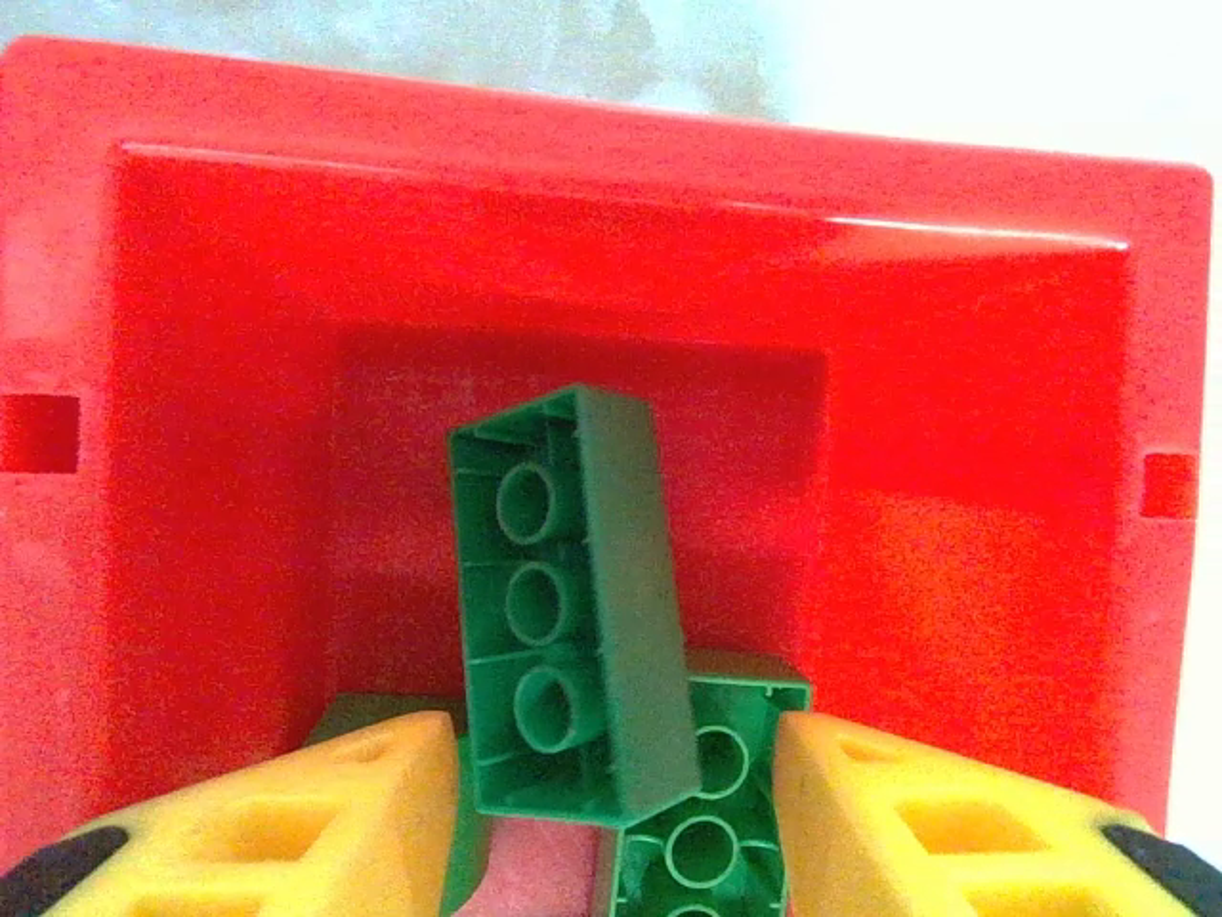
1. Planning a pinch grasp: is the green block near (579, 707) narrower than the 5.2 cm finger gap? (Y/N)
Y
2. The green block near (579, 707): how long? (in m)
0.063 m
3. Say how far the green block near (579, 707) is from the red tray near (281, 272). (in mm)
74 mm
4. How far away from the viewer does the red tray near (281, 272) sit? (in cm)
9.8 cm
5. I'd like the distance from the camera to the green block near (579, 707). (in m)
0.112 m
